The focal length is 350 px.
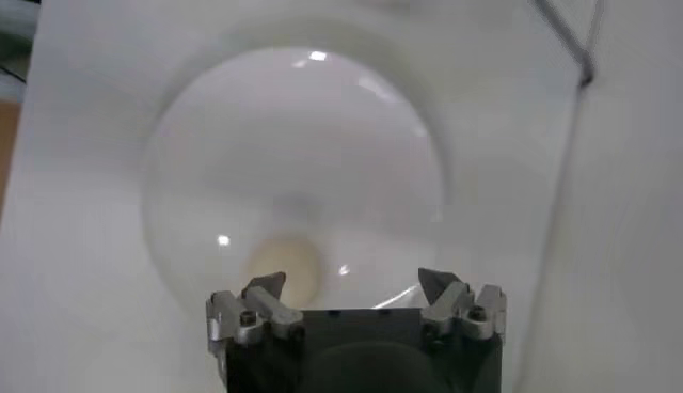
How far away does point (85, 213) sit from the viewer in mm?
360

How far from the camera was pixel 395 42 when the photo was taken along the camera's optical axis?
15.84 inches

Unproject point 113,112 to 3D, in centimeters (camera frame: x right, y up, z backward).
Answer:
(-23.8, 9.3, -36.0)

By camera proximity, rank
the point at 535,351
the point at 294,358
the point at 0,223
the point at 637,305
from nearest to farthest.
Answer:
the point at 294,358 → the point at 637,305 → the point at 0,223 → the point at 535,351

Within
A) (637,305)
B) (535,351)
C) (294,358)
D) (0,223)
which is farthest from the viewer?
(535,351)

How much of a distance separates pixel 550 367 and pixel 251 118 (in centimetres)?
42.8

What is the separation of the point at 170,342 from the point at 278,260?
0.14 m

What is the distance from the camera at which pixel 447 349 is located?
0.14 m

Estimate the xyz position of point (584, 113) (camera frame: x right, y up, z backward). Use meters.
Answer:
(0.290, 0.108, -0.421)

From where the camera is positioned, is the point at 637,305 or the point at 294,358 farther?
the point at 637,305

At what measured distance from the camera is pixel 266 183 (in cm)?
38.4

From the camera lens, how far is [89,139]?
35.7 centimetres

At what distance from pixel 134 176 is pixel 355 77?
256mm

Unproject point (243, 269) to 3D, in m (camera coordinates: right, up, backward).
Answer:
(-0.110, -0.073, -0.385)

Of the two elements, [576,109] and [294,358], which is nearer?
[294,358]

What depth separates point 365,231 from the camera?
0.41m

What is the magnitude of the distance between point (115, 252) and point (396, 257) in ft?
1.00

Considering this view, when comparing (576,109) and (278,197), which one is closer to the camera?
(278,197)

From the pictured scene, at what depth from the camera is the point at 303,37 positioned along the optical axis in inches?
15.21

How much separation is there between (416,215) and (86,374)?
1.287 feet

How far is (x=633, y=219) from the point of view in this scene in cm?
33.0

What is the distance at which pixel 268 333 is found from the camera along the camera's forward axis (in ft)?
0.50

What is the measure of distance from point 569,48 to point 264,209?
1.388 ft
